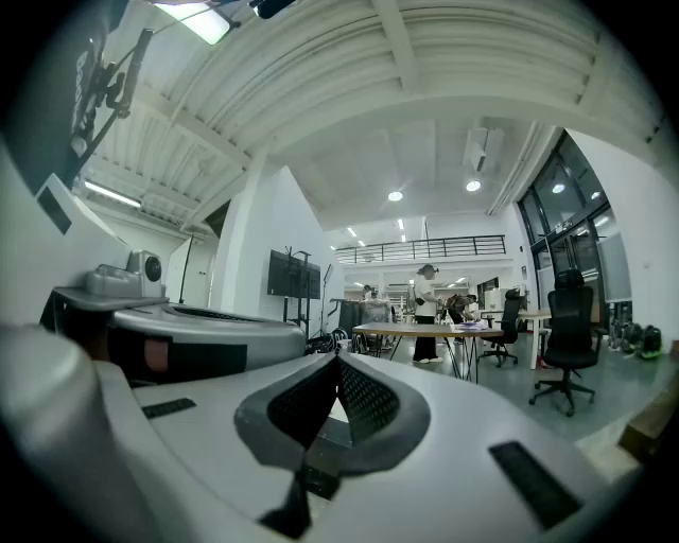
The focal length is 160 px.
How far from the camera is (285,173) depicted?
9.150 feet

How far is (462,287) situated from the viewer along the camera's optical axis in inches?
230.95

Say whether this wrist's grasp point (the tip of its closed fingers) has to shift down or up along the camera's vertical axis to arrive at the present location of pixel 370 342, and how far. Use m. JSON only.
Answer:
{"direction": "down", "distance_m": 1.230}

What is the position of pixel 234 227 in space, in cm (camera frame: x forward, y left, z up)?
(124.6, 91.7, 42.5)

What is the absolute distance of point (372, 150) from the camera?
4160 mm

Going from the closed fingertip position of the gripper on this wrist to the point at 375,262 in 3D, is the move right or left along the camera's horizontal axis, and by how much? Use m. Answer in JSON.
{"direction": "right", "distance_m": 1.415}

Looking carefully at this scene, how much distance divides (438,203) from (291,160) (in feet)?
20.465

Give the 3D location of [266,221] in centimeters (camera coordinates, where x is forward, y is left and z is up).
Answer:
(137.9, 66.9, 50.6)

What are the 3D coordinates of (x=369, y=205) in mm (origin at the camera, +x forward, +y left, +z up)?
(6519, -1329, 3027)

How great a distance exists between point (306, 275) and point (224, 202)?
5.844 feet

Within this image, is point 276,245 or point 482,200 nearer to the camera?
point 276,245

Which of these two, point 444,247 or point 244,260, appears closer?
point 244,260

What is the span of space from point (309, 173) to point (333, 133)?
4.774m

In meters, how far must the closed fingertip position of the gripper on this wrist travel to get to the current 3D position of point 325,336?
3.422

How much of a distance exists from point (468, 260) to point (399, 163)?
4.109m

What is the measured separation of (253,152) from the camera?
1438 mm

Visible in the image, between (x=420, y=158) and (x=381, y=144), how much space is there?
53.71 inches

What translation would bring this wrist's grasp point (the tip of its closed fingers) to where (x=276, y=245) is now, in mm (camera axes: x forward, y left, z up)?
(2399, 1014, 543)

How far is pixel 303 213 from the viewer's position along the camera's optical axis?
10.942 feet

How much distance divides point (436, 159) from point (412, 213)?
2345 millimetres

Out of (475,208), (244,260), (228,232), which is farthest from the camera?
(475,208)

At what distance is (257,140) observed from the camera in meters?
1.309

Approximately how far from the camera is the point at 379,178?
204.50 inches

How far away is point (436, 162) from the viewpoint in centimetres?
413.0

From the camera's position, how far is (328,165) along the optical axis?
4.841 metres

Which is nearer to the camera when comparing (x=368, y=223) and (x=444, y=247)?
(x=444, y=247)

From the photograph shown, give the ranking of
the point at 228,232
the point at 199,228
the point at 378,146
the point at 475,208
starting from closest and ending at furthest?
the point at 228,232
the point at 199,228
the point at 378,146
the point at 475,208
